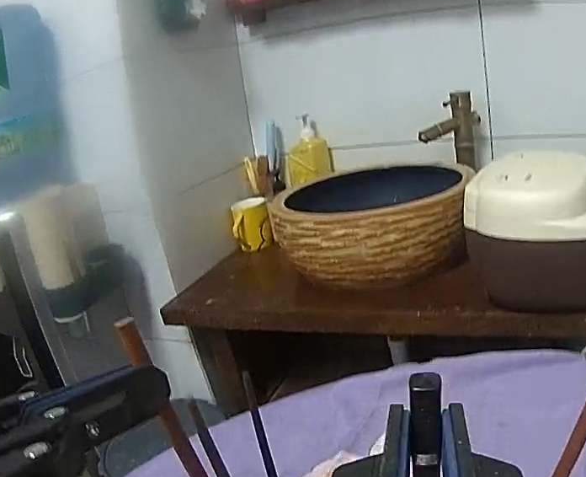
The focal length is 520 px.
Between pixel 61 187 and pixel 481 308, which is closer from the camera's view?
pixel 481 308

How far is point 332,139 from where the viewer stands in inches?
48.16

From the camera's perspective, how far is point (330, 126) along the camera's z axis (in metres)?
1.22

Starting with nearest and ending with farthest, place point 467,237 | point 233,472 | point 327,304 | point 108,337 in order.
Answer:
1. point 233,472
2. point 467,237
3. point 327,304
4. point 108,337

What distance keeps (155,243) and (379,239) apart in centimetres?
47.7

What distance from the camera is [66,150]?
3.410ft

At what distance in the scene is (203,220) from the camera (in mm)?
1138

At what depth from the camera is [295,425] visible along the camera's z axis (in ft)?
1.79

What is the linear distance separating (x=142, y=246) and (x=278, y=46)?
0.56 metres

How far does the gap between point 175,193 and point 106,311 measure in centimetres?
29.1

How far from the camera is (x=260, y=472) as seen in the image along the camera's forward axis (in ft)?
1.60

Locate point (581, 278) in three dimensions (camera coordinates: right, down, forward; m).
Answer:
(0.384, 0.050, 0.615)

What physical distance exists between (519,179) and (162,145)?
0.69 meters

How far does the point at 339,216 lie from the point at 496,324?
28.8cm

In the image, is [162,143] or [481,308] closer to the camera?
[481,308]

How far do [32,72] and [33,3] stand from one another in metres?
0.20

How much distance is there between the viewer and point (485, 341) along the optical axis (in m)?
0.74

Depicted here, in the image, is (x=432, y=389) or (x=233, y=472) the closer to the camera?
(x=432, y=389)

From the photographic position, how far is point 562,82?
0.95 meters

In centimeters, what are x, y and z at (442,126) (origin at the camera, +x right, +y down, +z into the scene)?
(28.8, -22.6, 98.1)

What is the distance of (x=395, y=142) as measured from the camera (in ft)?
3.81

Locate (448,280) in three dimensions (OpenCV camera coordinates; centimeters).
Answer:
(25.4, 6.8, 82.0)

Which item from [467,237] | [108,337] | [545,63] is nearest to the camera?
[467,237]
